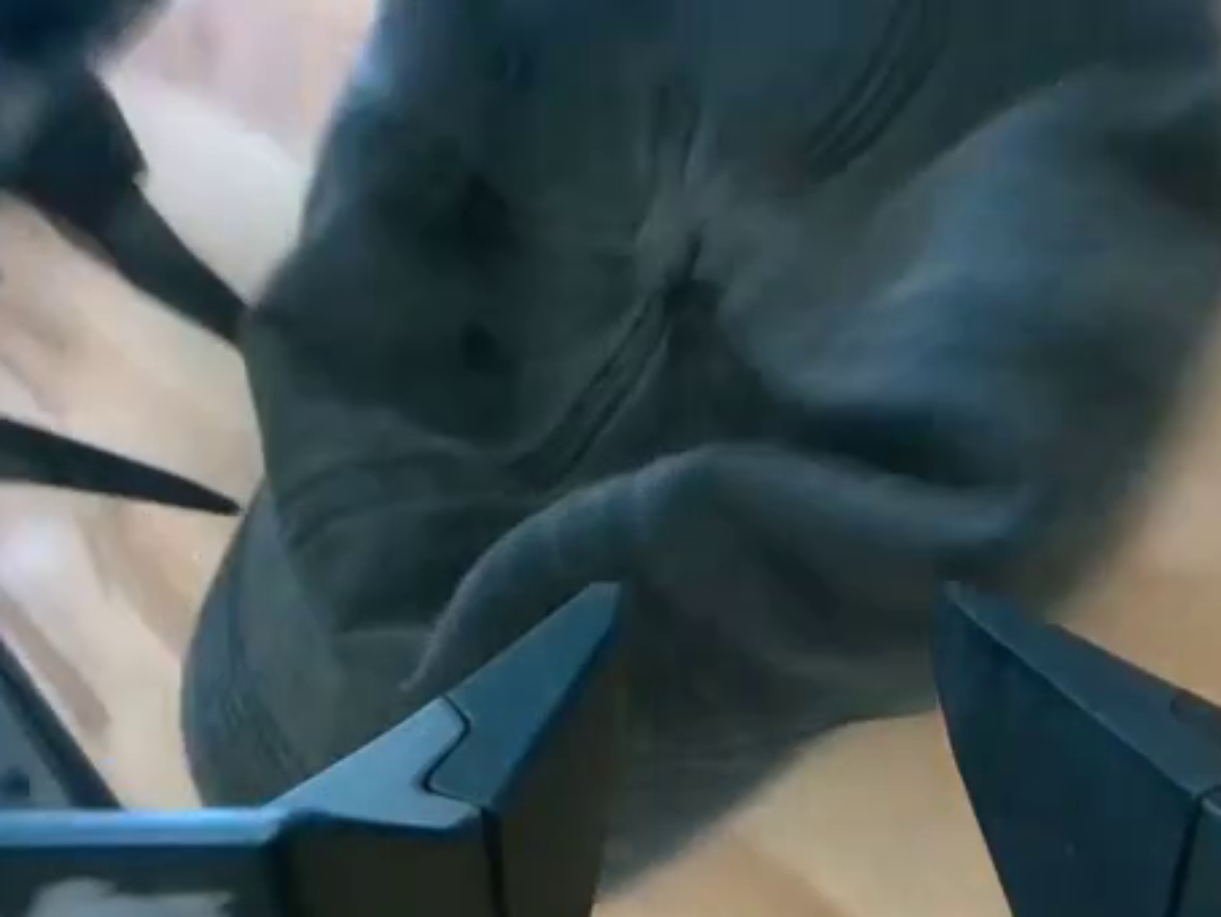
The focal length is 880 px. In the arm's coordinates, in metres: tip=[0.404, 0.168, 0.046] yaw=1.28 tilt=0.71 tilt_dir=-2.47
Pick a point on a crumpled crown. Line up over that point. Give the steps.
Crumpled crown: at (746, 353)
Spot straight below the gripper: (952, 597)
Offset right in the picture: about -0.037 m
Offset up in the picture: about 0.045 m
Picture right, in the arm's axes = (cos(yaw), sin(yaw)) = (cos(1.28), sin(1.28)) = (0.287, 0.958)
Picture up, in the arm's axes = (-sin(yaw), cos(yaw)) = (-0.958, 0.287)
Move = offset right * picture right + offset up * picture up = -0.037 * (0.287, 0.958) + 0.045 * (-0.958, 0.287) = (-0.054, -0.023) m
New position = tip + move = (0.404, 0.168) + (-0.054, -0.023) = (0.350, 0.145) m
Length of the move = sqrt((-0.054)^2 + (-0.023)^2) = 0.059 m
Already lined up (within 0.02 m)? 0.059 >= 0.02, so no
